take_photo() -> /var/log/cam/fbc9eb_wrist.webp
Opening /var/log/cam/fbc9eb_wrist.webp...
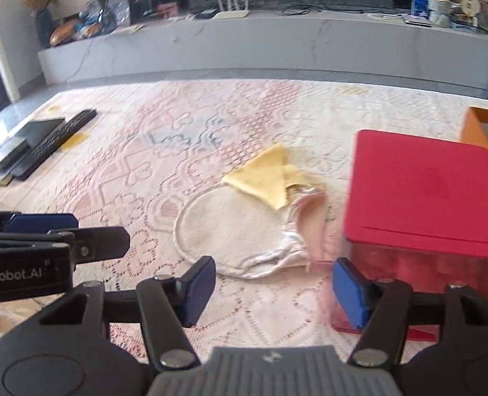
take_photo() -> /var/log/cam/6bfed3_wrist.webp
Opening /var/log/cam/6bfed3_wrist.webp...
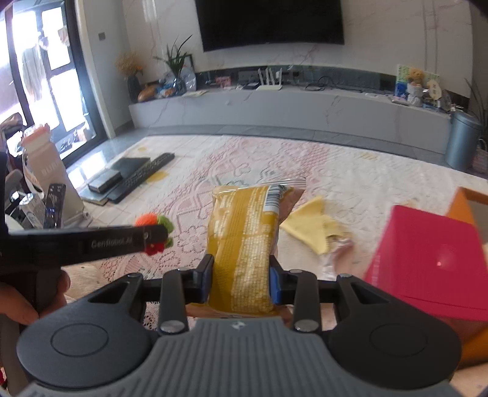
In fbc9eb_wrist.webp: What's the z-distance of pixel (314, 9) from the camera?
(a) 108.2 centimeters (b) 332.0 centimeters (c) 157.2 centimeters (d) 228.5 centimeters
(c) 157.2 centimeters
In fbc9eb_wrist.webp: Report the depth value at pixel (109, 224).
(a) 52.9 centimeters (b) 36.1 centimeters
(b) 36.1 centimeters
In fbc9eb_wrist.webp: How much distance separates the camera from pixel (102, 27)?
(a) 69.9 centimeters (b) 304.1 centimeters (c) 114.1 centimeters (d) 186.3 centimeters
(d) 186.3 centimeters
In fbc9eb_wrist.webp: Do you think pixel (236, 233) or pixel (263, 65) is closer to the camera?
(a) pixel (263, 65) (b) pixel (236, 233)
(b) pixel (236, 233)
